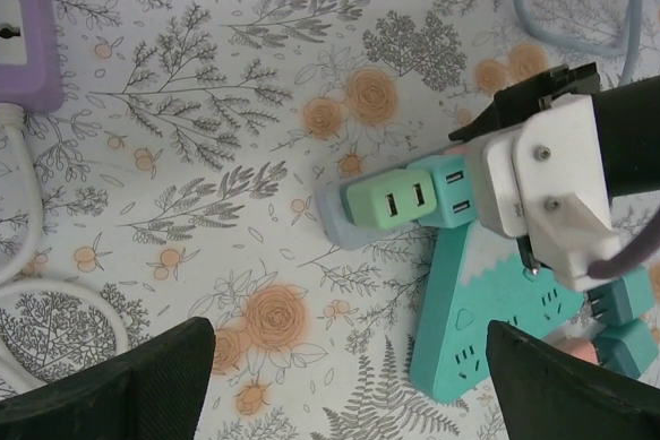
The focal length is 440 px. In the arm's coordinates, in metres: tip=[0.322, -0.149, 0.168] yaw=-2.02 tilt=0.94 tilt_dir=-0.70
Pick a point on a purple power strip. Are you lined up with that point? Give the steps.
Purple power strip: pixel (20, 57)
Where the gripper would land if lowered vertically: (274, 307)
Offset right in the picture ≈ -0.138 m
Offset up in the picture ≈ 0.133 m
Picture right, in the arm's axes = (cos(yaw), sin(yaw)) = (cos(-2.02), sin(-2.02)) = (-0.434, -0.901)
Picture up, in the arm's axes = (-sin(yaw), cos(yaw)) = (0.901, -0.434)
Move = offset right × picture right + offset up × picture up = -0.138 × (-0.434, -0.901) + 0.133 × (0.901, -0.434) = (0.180, 0.067) m
New position = tip + move = (0.322, -0.149) + (0.180, 0.067) = (0.502, -0.082) m
Length of the move = √(0.180² + 0.067²) = 0.192 m
Lined up (within 0.02 m)? 0.192 ≥ 0.02, so no
